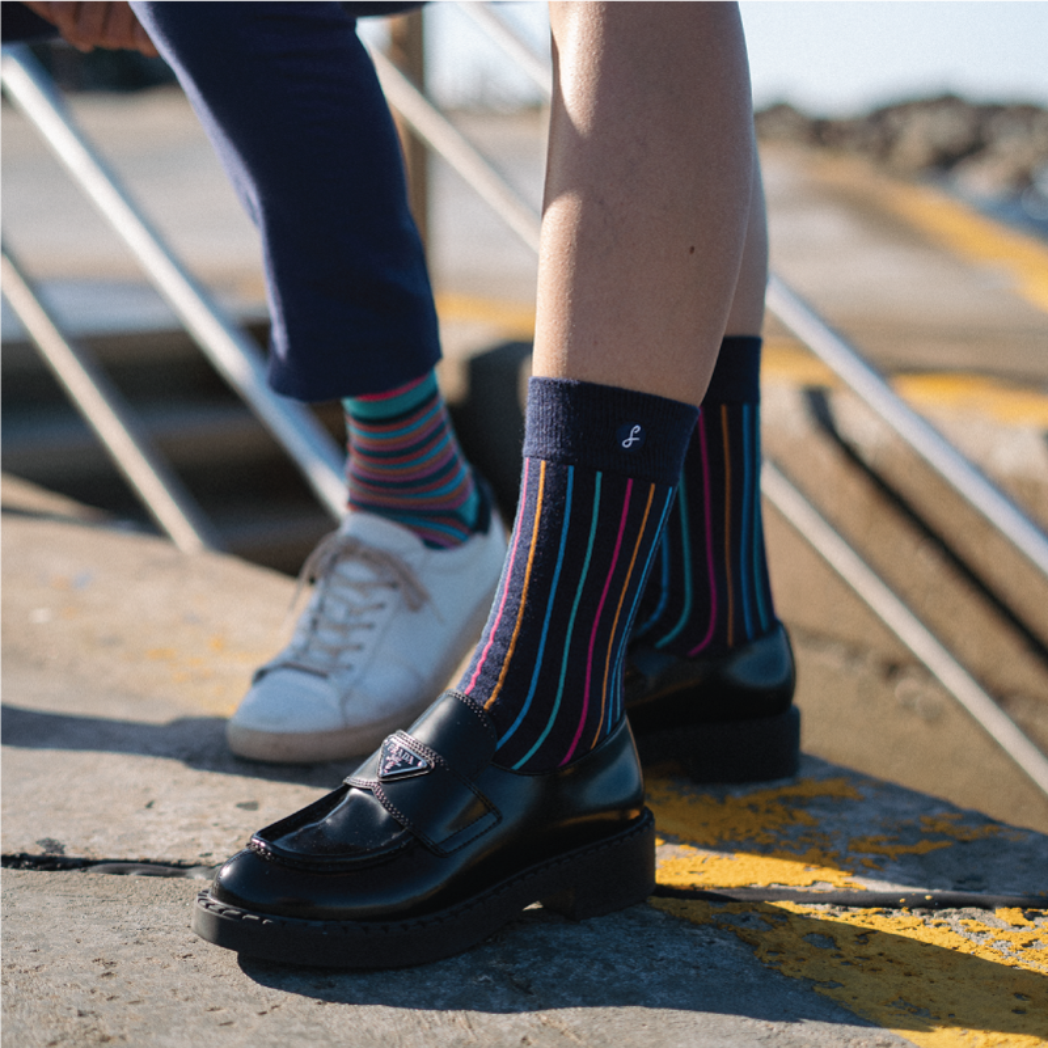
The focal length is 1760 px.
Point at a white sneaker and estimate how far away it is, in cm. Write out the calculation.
Position in the image: (368, 642)
Edges: (256, 757), (491, 514)
Apparent span = √((491 - 256)² + (757 - 514)²) = 338 px
Physical span ≈ 22.4 cm
Depth = focal length · physical span / apparent span = 1760 · 22.4 / 338 = 116.6 cm
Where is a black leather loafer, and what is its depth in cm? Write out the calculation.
Position in the image: (436, 849)
Edges: (193, 916), (641, 798)
Apparent span = √((641 - 193)² + (916 - 798)²) = 463 px
Physical span ≈ 23.4 cm
Depth = focal length · physical span / apparent span = 1760 · 23.4 / 463 = 89.0 cm
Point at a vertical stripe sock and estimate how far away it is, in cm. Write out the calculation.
Position in the image: (577, 567)
Edges: (525, 768), (620, 391)
Apparent span = √((620 - 525)² + (768 - 391)²) = 389 px
Physical span ≈ 20.1 cm
Depth = focal length · physical span / apparent span = 1760 · 20.1 / 389 = 90.9 cm
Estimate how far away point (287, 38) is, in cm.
104.7
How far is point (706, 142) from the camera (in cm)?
88.3
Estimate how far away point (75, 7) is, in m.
1.085
